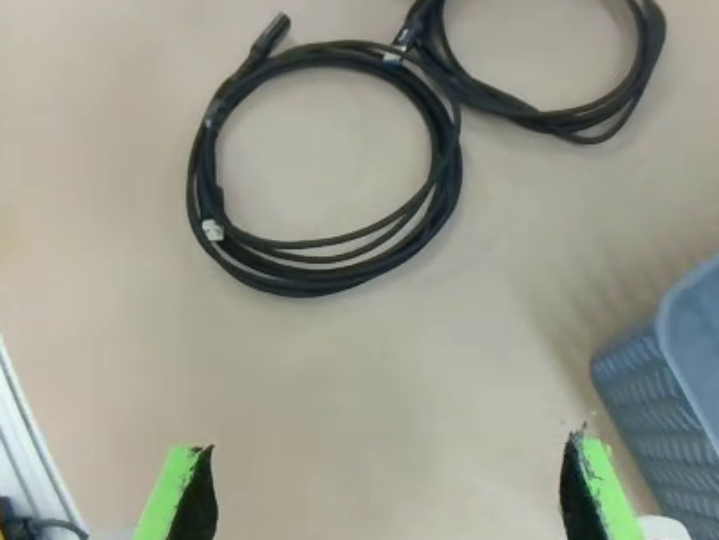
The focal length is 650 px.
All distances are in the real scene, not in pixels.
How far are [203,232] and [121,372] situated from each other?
0.10 m

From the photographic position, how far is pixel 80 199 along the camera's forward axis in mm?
400

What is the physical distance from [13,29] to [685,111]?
0.50 meters

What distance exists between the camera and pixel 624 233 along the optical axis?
38.6 centimetres

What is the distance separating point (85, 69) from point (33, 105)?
4.6cm

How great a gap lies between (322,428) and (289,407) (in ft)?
0.07

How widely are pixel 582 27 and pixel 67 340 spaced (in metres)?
0.41

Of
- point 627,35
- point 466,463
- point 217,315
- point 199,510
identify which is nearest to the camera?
point 199,510

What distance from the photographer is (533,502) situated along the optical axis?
34.9 cm

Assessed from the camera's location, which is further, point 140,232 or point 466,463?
point 140,232

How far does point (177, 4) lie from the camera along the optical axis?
0.43m

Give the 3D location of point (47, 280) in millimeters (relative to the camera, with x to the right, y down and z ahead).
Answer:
(-201, 7, 388)

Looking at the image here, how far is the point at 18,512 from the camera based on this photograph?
0.49 meters

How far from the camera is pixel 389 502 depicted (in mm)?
352

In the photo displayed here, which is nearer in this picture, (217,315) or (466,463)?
(466,463)

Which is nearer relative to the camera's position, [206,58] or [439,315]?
[439,315]

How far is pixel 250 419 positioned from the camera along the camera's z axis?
1.197 ft

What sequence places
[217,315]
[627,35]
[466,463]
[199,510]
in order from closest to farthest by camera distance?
[199,510], [466,463], [217,315], [627,35]

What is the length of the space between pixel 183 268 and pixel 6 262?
0.420 ft

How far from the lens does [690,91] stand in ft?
1.35

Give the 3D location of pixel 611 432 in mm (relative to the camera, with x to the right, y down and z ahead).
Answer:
(148, 96, 357)

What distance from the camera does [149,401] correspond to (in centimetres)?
36.9

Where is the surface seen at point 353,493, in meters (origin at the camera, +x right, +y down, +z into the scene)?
(-0.004, 0.126, 0.354)
